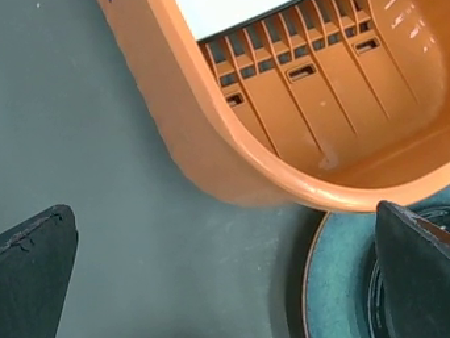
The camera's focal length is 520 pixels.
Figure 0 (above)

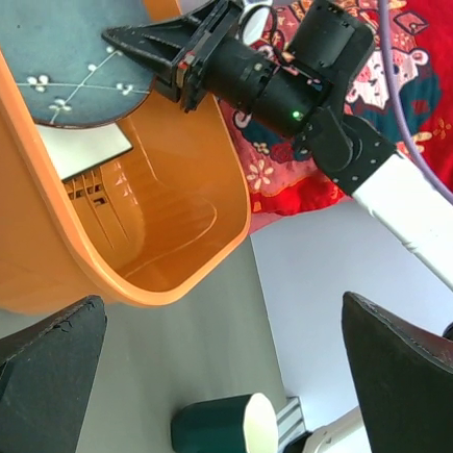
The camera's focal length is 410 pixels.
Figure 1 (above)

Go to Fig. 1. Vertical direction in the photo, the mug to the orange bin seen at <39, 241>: up.
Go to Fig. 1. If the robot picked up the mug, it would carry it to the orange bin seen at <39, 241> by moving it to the left in the frame.
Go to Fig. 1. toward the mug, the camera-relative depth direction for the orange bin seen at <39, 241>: farther
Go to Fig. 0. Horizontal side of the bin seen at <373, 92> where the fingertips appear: left
